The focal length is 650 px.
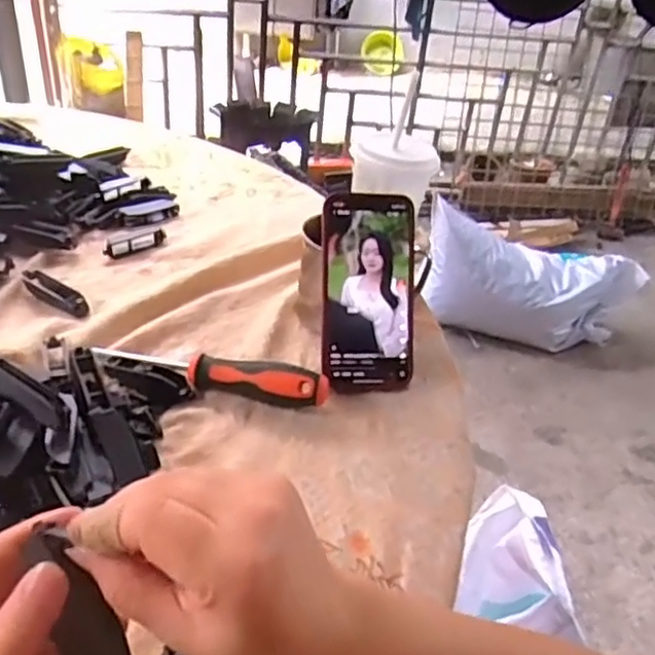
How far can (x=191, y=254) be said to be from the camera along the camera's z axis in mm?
666

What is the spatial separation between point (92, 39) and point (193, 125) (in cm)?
38.0

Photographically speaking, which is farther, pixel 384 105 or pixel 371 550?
pixel 384 105

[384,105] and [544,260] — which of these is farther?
[384,105]

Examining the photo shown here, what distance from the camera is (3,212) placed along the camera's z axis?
0.636 meters

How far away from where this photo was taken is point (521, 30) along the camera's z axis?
1.659 m

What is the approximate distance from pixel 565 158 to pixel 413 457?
165.6 cm

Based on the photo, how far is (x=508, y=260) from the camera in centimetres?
155.4

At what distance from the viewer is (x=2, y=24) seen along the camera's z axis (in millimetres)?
1749

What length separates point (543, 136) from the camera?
6.119 ft

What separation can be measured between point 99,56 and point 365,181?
1533 millimetres

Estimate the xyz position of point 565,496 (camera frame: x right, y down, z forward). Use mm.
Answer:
(484, 342, 1346)

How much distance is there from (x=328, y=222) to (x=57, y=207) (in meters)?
0.323

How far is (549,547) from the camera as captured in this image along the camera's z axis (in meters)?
0.740

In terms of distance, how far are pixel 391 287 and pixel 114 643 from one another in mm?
332

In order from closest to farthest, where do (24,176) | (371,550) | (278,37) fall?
(371,550) < (24,176) < (278,37)

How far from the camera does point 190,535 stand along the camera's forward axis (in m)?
0.239

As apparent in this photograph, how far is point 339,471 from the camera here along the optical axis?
0.466 metres

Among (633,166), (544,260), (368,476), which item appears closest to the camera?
(368,476)

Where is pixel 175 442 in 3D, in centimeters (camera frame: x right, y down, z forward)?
(-10.8, 8.1, 46.6)

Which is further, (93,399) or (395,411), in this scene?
(395,411)

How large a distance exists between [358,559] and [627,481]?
45.19 inches

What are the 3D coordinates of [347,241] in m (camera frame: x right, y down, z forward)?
(0.016, -0.069, 0.518)
